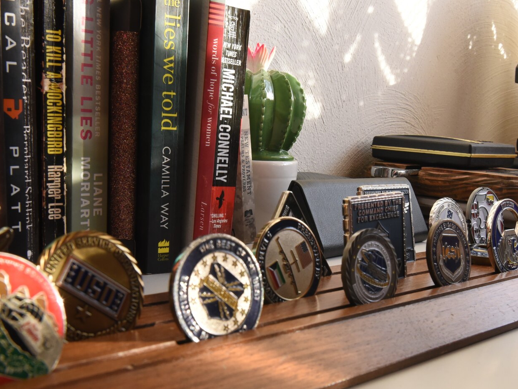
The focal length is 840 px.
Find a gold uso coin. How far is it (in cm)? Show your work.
Pixel: (94, 282)
Endpoints: (67, 233), (120, 331)
Size in the image = √((120 - 67)² + (331 - 233)²) = 111 px
Actual size ≈ 3.8 cm
Depth = focal length · actual size / size in the image = 840 · 3.8 / 111 = 28.8 cm
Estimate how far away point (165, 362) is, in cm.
27.0
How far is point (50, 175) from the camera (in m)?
0.37
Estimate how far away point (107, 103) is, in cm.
38.2
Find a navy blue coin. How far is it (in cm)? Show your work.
Pixel: (216, 287)
Endpoints: (211, 337), (222, 235)
Size in the image = √((222 - 211)² + (337 - 235)²) = 103 px
Actual size ≈ 3.6 cm
Depth = focal length · actual size / size in the image = 840 · 3.6 / 103 = 29.4 cm
